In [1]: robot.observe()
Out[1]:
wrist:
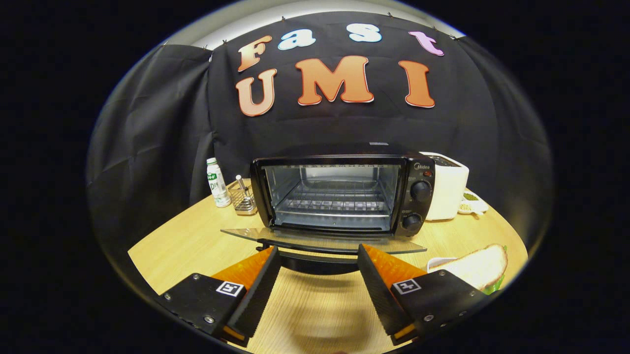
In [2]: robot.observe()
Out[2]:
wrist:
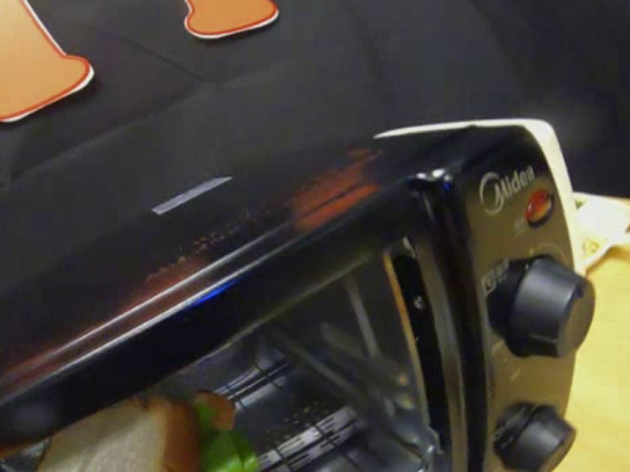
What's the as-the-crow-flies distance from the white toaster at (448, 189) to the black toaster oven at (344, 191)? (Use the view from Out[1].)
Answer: ~26.3 cm
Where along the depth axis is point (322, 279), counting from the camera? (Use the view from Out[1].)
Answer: ~21.4 cm
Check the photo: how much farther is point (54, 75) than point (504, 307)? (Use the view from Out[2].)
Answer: ~32.2 cm
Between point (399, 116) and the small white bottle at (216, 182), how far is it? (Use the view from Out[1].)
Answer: ~75.0 cm
